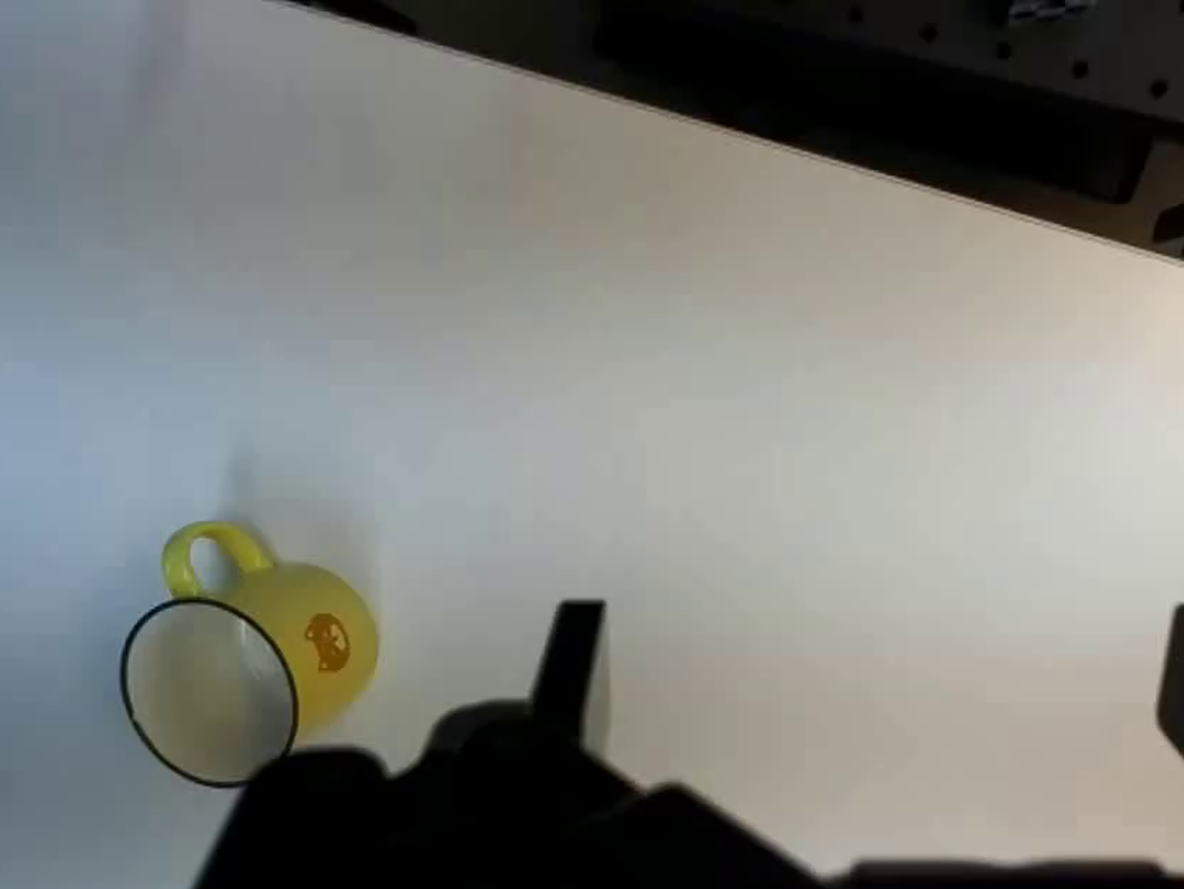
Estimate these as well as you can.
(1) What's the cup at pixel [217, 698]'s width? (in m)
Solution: 0.103 m.
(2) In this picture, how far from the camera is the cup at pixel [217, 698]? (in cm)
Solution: 56.0 cm.
